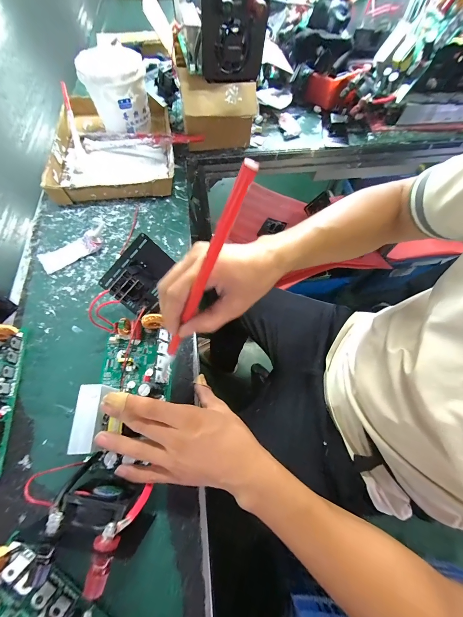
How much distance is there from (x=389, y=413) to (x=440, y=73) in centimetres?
69.0

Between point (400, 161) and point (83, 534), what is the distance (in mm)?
881

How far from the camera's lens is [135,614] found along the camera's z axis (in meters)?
0.24

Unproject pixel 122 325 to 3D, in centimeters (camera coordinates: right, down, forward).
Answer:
(-15.4, 2.4, 34.3)

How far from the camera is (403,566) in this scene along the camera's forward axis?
0.23m

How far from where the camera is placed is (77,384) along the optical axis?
33.1 centimetres

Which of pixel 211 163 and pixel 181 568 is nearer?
pixel 181 568

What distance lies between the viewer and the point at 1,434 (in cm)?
29.6

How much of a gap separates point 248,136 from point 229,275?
0.56 meters

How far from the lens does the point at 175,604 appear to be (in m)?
0.24

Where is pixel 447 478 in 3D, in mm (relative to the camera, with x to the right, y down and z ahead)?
(248, 194, 278)

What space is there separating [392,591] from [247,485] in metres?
0.15

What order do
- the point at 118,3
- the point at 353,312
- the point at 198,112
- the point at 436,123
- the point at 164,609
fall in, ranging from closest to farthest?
the point at 164,609 < the point at 198,112 < the point at 353,312 < the point at 436,123 < the point at 118,3

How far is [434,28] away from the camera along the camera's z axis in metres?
0.48

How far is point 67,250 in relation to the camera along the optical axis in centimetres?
41.9

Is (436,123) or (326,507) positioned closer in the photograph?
(326,507)

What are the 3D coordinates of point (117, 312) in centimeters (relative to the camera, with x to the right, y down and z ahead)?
(-17.6, 0.7, 37.5)

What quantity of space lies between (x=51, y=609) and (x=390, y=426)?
1.318ft

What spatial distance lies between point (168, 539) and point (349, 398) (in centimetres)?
29.9

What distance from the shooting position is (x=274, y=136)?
57.8 cm

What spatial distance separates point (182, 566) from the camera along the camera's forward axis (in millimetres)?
259

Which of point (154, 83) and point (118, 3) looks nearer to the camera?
point (154, 83)

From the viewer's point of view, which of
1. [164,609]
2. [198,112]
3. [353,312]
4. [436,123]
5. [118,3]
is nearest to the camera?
[164,609]
